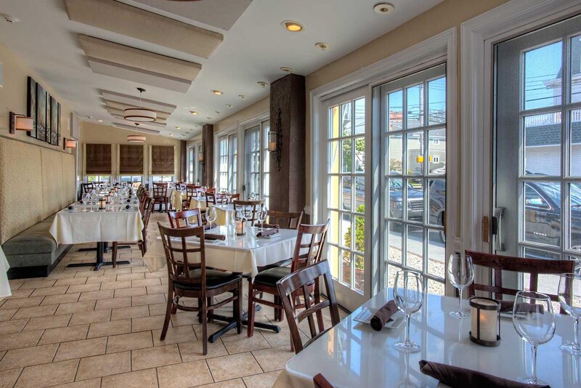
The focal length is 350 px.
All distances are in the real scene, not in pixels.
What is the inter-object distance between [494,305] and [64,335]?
3213 millimetres

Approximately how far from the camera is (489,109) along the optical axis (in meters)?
2.31

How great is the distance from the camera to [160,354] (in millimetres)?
2666

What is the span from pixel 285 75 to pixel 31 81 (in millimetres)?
4457

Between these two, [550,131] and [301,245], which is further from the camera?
[301,245]

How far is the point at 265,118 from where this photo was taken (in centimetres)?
627

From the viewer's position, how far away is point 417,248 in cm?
299

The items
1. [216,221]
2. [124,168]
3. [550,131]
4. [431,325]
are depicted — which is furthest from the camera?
[124,168]

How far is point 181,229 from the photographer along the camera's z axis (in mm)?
2570

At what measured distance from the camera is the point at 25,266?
4.44m

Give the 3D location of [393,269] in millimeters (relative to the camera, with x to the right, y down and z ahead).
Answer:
(955, 701, 3266)

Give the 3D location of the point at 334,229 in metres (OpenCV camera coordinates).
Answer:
(0.51, 0.42, 4.14)

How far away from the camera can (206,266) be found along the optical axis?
2.87 m

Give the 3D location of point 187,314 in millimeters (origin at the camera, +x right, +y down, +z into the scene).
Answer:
(-1009, 1180, 3473)

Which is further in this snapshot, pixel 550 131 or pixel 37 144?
pixel 37 144

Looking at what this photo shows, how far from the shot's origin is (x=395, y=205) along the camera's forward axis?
127 inches

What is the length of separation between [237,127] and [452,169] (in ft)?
18.8

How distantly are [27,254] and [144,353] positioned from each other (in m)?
2.85

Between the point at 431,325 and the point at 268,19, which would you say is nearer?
the point at 431,325

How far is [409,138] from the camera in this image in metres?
3.05

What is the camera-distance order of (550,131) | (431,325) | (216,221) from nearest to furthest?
(431,325)
(550,131)
(216,221)

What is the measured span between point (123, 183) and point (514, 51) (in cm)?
1326

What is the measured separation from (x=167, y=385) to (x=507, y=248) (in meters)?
2.35
